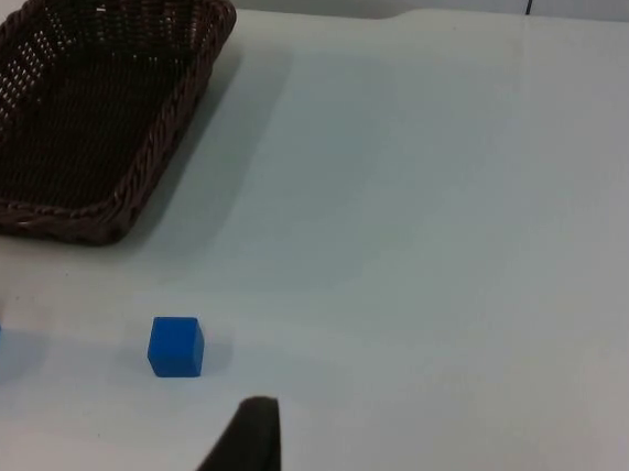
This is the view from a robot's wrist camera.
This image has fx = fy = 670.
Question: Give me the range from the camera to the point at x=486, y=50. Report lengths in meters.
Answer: 0.683

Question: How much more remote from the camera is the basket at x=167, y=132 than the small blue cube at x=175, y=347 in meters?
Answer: 0.086

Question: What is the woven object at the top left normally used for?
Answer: It is normally used for holding or carrying things.

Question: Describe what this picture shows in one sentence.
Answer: A dark brown woven basket and a small blue cube sit on a pale, smooth surface, with a black gripper tip showing at the bottom edge.

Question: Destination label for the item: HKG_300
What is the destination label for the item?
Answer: The destination label is HKG_300.

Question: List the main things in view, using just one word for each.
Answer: Basket, cube, surface, gripper

